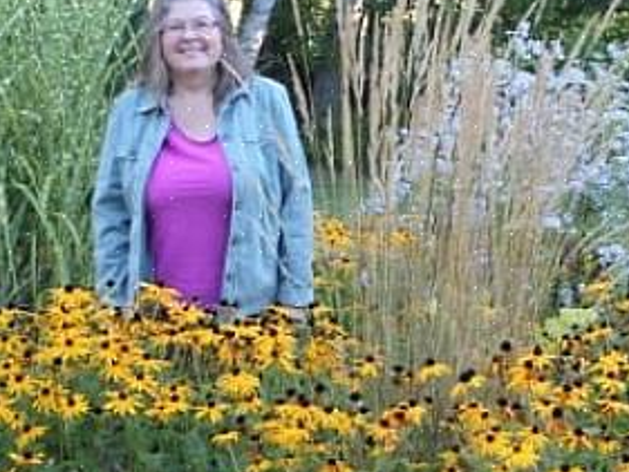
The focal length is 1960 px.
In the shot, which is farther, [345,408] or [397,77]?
[397,77]

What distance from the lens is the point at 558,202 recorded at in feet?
16.6

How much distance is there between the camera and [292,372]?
4.03m

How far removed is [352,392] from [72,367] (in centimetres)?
60

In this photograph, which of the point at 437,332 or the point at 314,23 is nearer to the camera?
the point at 437,332

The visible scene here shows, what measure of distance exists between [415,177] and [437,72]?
0.26 metres

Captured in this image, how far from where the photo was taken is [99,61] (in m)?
5.69

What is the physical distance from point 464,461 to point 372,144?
1237mm

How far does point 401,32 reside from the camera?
478cm

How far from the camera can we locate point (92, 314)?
14.1 ft

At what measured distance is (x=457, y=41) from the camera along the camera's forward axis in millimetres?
4849

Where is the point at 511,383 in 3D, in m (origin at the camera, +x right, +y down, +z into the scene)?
(0.36, 0.27, 3.61)

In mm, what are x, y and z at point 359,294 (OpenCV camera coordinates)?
(108, 140, 4705)

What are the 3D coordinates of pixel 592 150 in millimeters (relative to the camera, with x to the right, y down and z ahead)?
(849, -261, 5981)

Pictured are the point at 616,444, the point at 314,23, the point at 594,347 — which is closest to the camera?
the point at 616,444

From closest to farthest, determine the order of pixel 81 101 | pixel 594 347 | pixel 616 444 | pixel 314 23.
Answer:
pixel 616 444 → pixel 594 347 → pixel 81 101 → pixel 314 23

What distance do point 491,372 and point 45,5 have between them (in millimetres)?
2199

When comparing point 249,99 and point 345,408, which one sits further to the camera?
point 249,99

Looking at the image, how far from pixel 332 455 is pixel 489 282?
3.21ft

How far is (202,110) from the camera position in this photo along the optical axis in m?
4.94

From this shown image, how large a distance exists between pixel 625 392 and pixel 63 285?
1840mm

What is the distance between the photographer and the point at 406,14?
523 cm

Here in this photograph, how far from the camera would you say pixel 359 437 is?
368 cm
